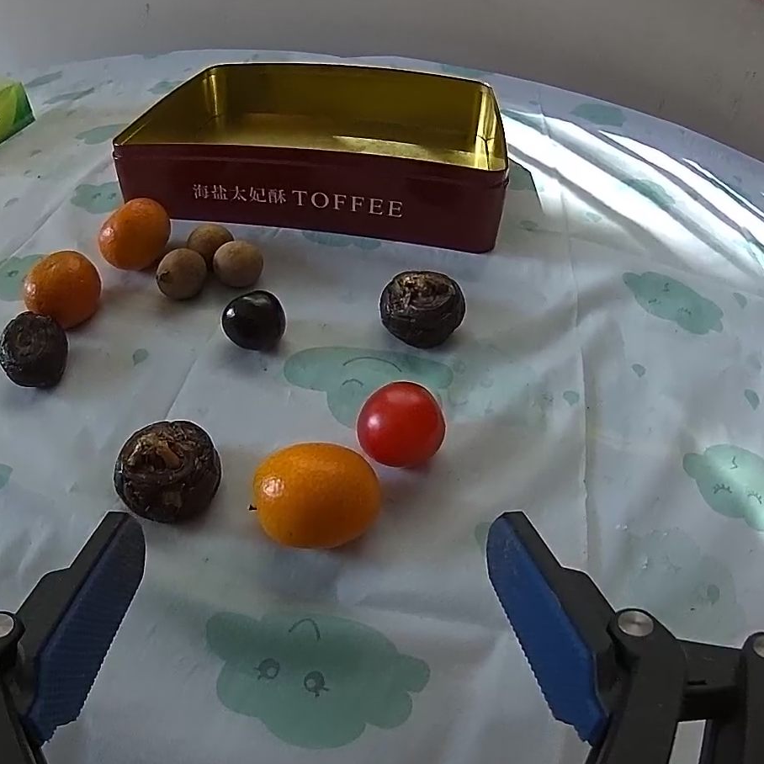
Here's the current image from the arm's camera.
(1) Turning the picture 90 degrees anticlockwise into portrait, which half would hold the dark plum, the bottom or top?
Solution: bottom
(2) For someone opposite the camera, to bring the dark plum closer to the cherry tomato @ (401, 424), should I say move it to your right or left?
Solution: left
